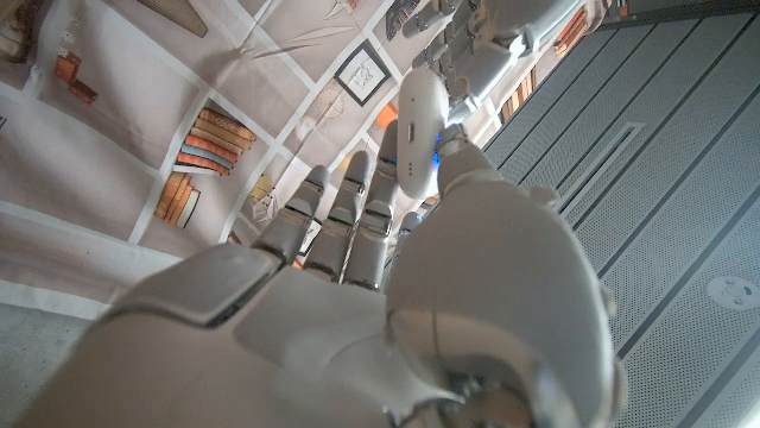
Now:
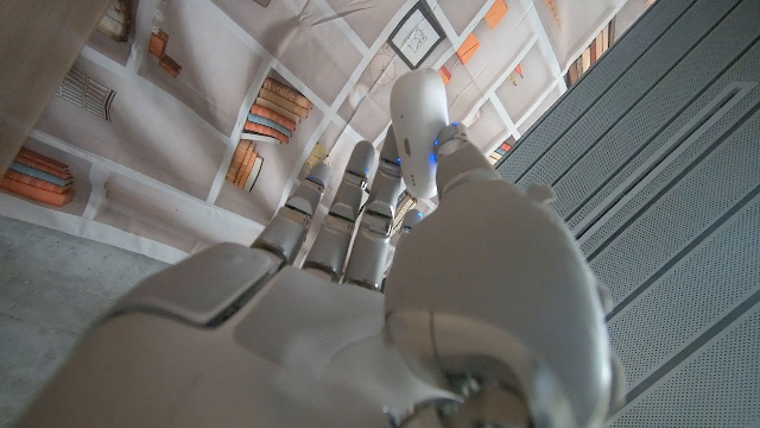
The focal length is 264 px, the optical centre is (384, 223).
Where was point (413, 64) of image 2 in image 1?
[361, 100]
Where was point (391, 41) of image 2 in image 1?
[338, 77]
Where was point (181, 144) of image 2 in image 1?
[95, 178]
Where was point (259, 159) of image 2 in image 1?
[195, 193]
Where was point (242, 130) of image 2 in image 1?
[175, 162]
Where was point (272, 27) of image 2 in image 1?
[209, 58]
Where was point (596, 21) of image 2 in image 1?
[520, 69]
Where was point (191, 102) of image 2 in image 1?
[110, 132]
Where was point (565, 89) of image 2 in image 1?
[500, 125]
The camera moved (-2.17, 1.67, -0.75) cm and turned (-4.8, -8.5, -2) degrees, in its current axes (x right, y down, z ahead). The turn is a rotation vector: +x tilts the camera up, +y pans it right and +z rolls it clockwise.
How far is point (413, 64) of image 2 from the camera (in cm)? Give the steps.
In image 1: (361, 100)
Lens distortion: small, but non-square pixels can throw off triangulation
Depth ≈ 64.9 cm
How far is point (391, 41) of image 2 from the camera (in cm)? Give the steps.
In image 1: (338, 77)
Lens distortion: small, but non-square pixels can throw off triangulation
Depth ≈ 61.0 cm
